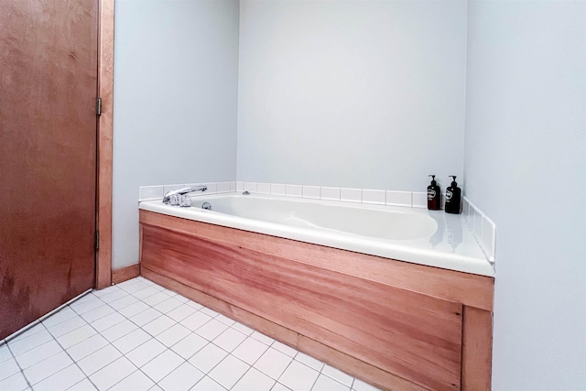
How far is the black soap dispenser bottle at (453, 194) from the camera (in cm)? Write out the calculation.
Endpoints: (453, 175), (452, 213)
Actual span ≈ 23.0 cm
Span in pixels = √((453 - 452)² + (213 - 175)²) = 38 px
Focal length ≈ 230 px
Depth = focal length · actual span / span in pixels = 230 · 23.0 / 38 = 139.2 cm
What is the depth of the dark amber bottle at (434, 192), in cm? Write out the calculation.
Endpoints: (434, 174), (434, 210)
Actual span ≈ 22.4 cm
Span in pixels = 210 - 174 = 36 px
Depth = focal length · actual span / span in pixels = 230 · 22.4 / 36 = 143.1 cm
